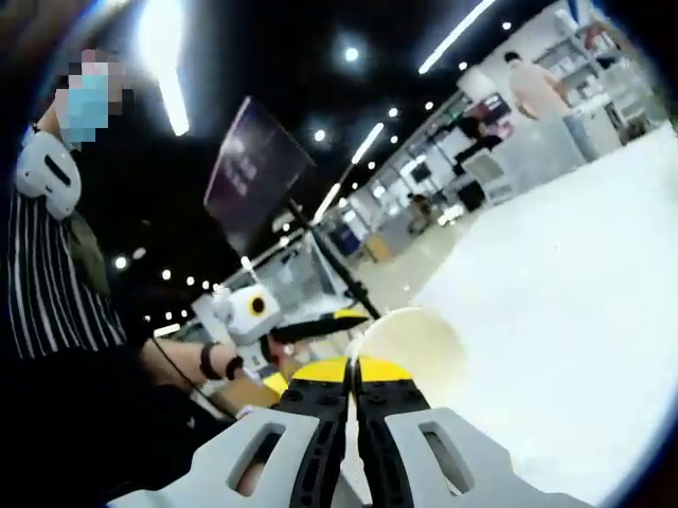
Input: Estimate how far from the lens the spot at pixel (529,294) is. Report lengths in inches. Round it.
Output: Around 14 inches.
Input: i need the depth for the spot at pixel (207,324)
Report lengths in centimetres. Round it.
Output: Around 468 centimetres.
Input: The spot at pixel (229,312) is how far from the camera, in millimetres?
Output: Around 262 millimetres.
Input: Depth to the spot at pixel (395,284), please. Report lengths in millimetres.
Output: Around 3691 millimetres.
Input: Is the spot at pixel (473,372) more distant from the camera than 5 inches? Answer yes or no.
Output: Yes.
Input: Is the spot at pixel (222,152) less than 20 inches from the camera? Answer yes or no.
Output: No.
